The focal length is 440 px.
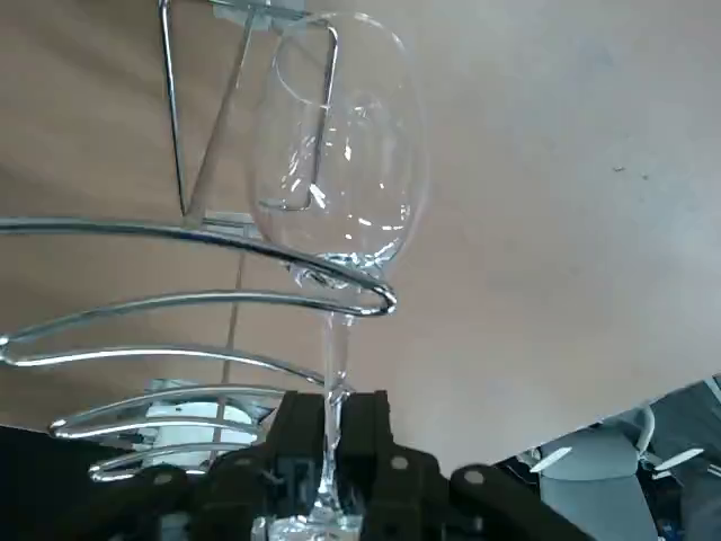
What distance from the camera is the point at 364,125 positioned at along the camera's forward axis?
36.0cm

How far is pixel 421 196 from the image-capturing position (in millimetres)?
424

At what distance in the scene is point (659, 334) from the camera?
0.652m

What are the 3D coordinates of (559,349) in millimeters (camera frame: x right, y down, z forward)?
(297, 114, 661)

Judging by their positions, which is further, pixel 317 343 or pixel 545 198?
pixel 317 343

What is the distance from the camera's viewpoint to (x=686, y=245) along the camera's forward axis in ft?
1.670

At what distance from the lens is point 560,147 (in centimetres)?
39.6

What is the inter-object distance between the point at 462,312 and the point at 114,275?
414 mm

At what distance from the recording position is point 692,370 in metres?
0.750

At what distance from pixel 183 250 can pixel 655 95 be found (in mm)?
461

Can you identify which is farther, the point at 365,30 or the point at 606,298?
the point at 606,298

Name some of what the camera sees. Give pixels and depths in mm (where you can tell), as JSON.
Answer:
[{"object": "brown table", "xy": [563, 169], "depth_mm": 415}, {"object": "wire goblet holder", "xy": [168, 299]}]

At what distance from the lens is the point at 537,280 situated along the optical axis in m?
0.533

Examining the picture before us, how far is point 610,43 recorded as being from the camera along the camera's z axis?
0.332 m

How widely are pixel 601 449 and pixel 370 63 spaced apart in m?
1.729

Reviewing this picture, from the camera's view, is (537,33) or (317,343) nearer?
(537,33)

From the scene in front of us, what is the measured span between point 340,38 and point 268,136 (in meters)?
0.097

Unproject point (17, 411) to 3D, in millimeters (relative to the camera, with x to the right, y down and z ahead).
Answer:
(-531, 210, 662)
